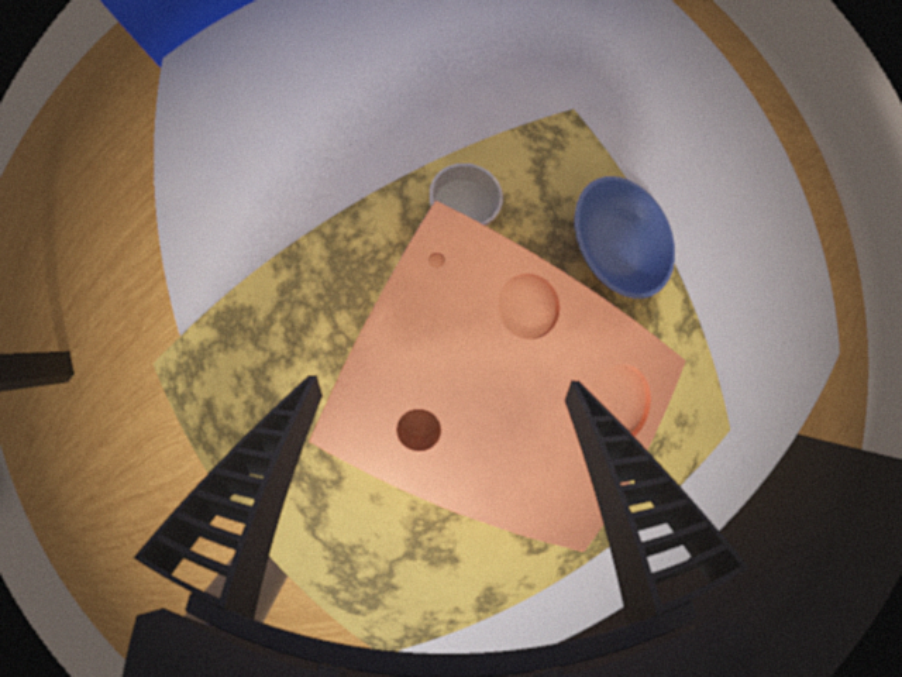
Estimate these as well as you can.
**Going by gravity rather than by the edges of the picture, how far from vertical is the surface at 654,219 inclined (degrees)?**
Around 31 degrees.

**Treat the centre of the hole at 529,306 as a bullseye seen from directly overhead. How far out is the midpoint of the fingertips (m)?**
Around 0.05 m.

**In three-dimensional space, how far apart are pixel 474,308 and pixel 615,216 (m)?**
Around 0.14 m.

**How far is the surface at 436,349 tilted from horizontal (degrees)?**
Around 0 degrees.

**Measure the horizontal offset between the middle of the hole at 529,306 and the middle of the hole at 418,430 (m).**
Around 0.08 m.

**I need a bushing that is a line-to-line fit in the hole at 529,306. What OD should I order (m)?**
Around 0.03 m.

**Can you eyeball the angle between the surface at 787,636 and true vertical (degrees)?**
Around 0 degrees.

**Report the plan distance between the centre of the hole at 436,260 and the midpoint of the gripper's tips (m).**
Around 0.06 m.

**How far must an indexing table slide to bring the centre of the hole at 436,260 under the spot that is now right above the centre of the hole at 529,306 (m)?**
Around 0.05 m.

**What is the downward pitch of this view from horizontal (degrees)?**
Around 85 degrees.

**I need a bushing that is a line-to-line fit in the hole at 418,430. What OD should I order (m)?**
Around 0.02 m.

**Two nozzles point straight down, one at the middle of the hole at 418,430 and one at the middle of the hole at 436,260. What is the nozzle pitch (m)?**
Around 0.08 m.

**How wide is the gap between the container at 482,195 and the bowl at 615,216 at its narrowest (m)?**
Around 0.05 m.

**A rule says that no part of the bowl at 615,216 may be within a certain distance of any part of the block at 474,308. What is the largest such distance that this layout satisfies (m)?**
Around 0.02 m.

